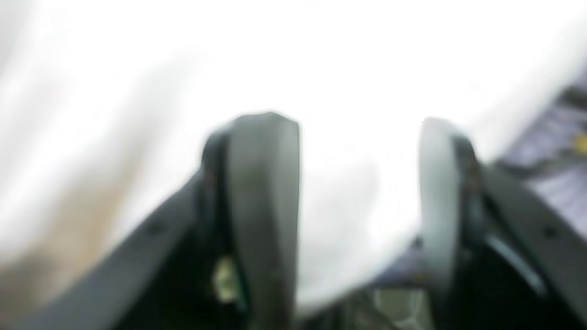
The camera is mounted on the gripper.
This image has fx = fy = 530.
Input: Depth to the point at <423, 61>, please. [mm] Reply in plain English.
Output: I'd estimate 145mm.
Input: Compute the depth difference, the point at <72, 45> minus the point at <360, 33>. [mm] Reply in plain English.
Output: The gap is 27mm.
Input: In the actual world, the point at <423, 61> is how far from the white cloth at <125, 36>? [mm] Reply in plain English.
Output: It comes to 90mm.
Input: How far does the camera sit from the white cloth at <125, 36>? [mm] Reply in plain English.
Output: I'd say 169mm.
Input: What's the range from the camera to the point at <65, 52>? [mm] Reply in plain English.
Output: Around 179mm.
Input: What depth would a depth sensor at the camera report for the point at <519, 46>? [mm] Reply in plain English.
Output: Estimated at 136mm.
Input: Distance from camera to the point at <21, 11>: does it exceed 400mm?
Output: nope
